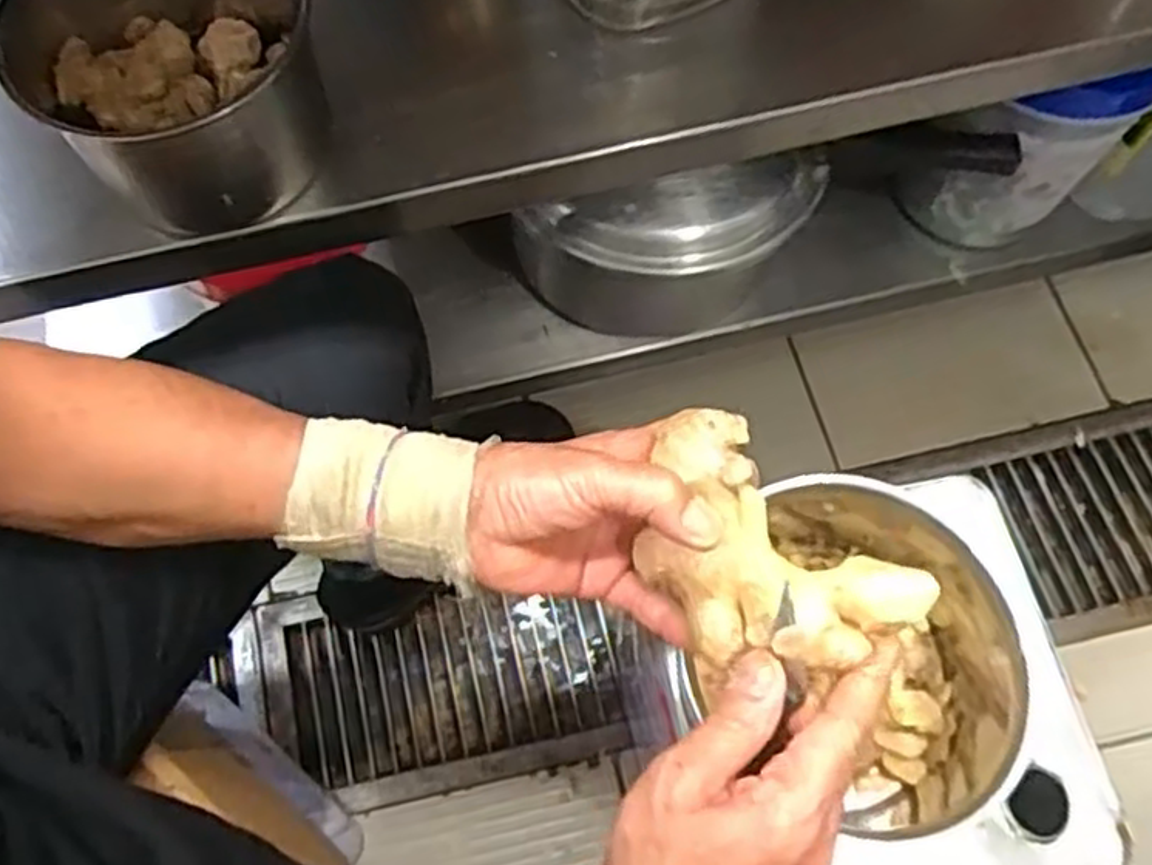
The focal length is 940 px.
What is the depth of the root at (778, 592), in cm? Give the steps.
Edge pixels: (670, 417), (923, 630)
Physical size ≈ 15.4 cm
Size in pixels = sqrt((923 - 670)^2 + (630 - 417)^2) = 331 px
Distance = focal length * physical size / size in pixels = 940 * 15.4 / 331 = 43.7 cm
